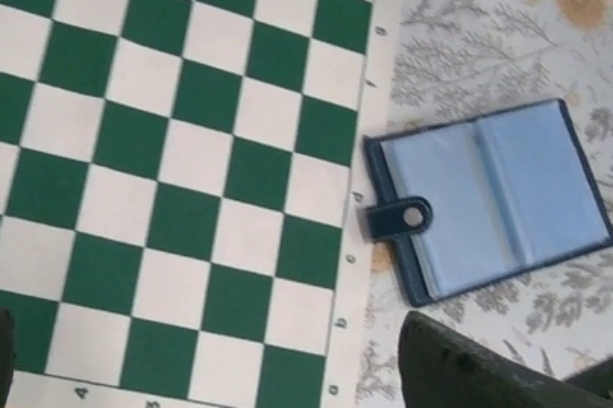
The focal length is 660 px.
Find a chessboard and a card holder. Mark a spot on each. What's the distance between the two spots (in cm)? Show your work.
Chessboard: pixel (67, 93), depth ≈ 34.7 cm
Card holder: pixel (487, 211), depth ≈ 39.5 cm
Gap in the image plane ≈ 25.2 cm
Depth gap = 39.5 - 34.7 = 4.8 cm
Straight-line distance = √(gap in the image plane² + depth gap²) = √(25.2² + 4.8²) = 25.7 cm
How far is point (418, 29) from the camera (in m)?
0.416
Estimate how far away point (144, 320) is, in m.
0.339
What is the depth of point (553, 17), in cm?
44.9
